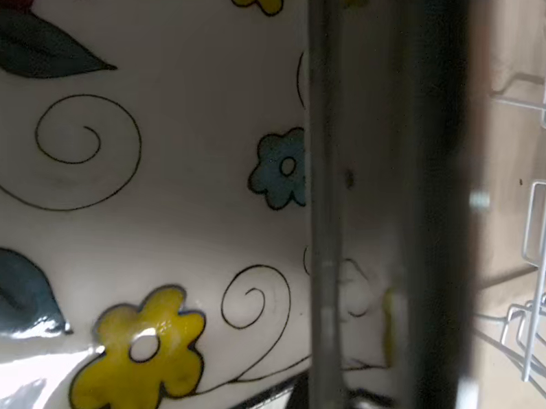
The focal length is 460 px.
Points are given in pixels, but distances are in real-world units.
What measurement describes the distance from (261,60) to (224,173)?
0.046 meters

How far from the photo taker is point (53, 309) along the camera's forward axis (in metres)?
0.172

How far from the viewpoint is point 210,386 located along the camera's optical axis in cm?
20.7

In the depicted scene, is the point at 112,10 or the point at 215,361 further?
the point at 215,361

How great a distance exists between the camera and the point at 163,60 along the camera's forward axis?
17.0 centimetres

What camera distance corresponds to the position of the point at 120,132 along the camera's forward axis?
17.0 centimetres

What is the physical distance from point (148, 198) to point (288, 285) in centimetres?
7.6

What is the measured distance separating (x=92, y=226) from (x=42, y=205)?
1.7 cm

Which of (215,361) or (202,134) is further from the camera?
(215,361)

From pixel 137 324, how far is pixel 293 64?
0.113 m

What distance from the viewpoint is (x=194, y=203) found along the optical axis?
0.620 feet

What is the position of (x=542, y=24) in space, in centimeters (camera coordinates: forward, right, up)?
(30.7, 20.3, 12.7)

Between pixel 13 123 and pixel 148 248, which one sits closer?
pixel 13 123

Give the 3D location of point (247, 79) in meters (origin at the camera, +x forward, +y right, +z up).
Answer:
(0.187, -0.010, 0.048)

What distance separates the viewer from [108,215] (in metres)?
0.175

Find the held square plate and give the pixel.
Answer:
[434, 61]

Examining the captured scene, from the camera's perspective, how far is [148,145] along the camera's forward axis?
0.175m

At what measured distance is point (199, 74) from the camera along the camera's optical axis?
17.7cm
